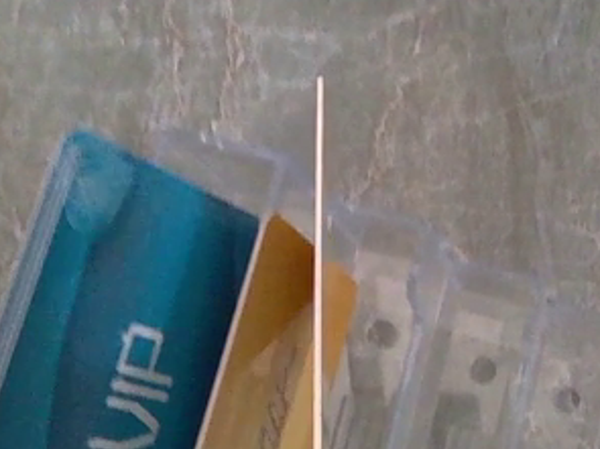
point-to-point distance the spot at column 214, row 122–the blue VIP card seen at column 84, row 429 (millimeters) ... 136
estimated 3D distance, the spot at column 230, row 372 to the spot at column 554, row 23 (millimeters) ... 164
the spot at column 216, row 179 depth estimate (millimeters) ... 239
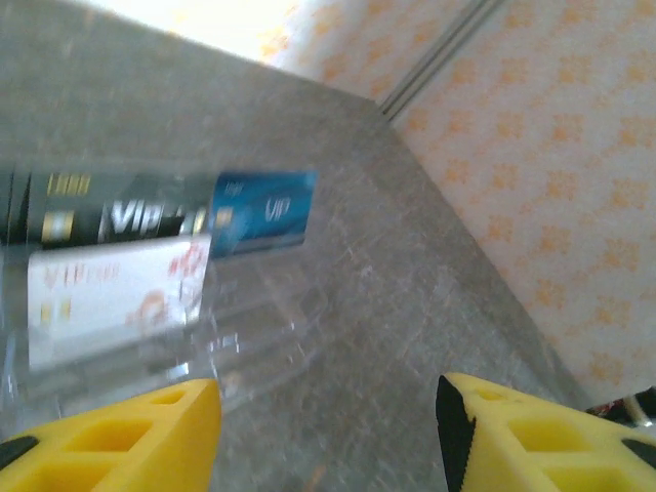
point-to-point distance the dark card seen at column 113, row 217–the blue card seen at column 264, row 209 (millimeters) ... 96
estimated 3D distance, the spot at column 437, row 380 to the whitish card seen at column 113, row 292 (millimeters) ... 343
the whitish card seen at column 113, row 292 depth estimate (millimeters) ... 189
